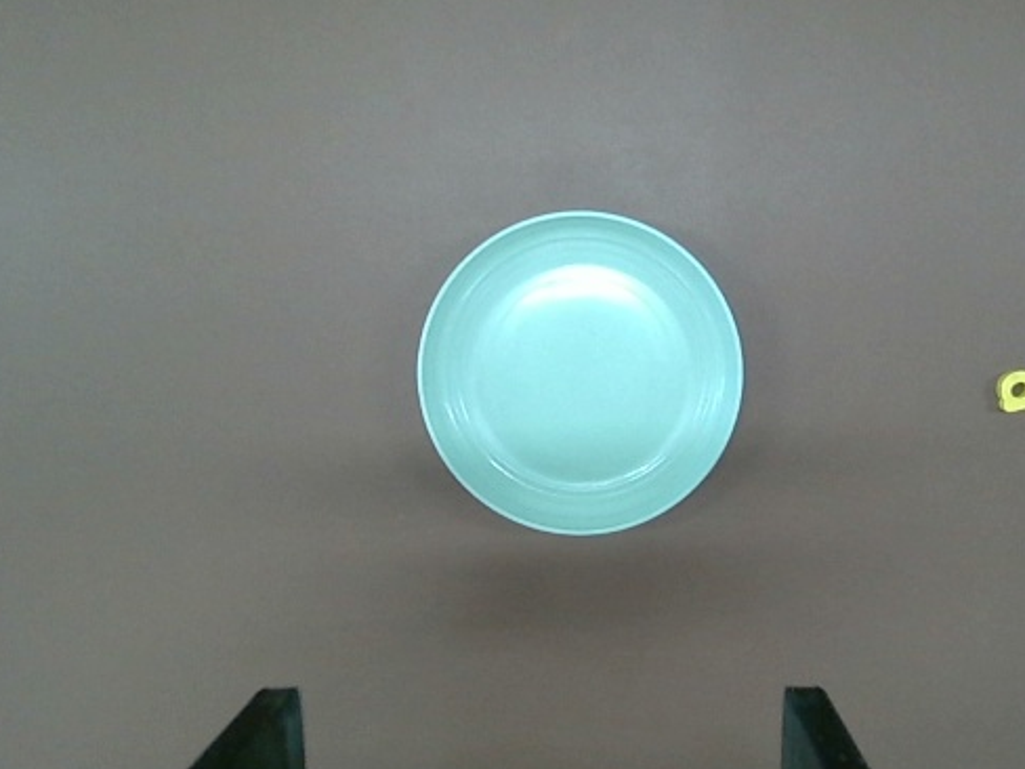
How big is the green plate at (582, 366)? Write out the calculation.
Real size ~ 19.8 cm
Edge pixels: (419, 373), (742, 373)
Apparent size = 742 - 419 = 323 px
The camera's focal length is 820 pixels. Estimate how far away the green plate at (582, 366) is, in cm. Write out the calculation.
Depth = focal length * real size / apparent size = 820 * 19.8 / 323 = 50.3 cm
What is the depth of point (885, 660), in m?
0.545
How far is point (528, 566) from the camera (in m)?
0.535
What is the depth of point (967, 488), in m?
0.531
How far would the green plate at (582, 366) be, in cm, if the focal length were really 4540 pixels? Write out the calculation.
Depth = focal length * real size / apparent size = 4540 * 19.8 / 323 = 278.3 cm
